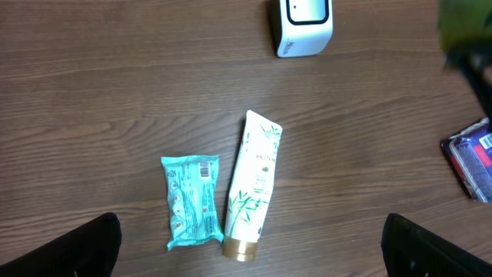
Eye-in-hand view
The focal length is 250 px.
- Where's the packet near (190, 170) relative to the claw, left or right?
[A] left
[B] right
- A
- What's the horizontal offset of the tube from the tool tip in this view?
- 0.006m right.
- Determine the axial distance between the fingertips and the tube.
[A] 0.126m
[B] 0.225m
- B
- Tell me how much farther the gripper must advance to line up with the packet near (190, 170).
[A] 0.239m
[B] 0.128m
[C] 0.445m
- A
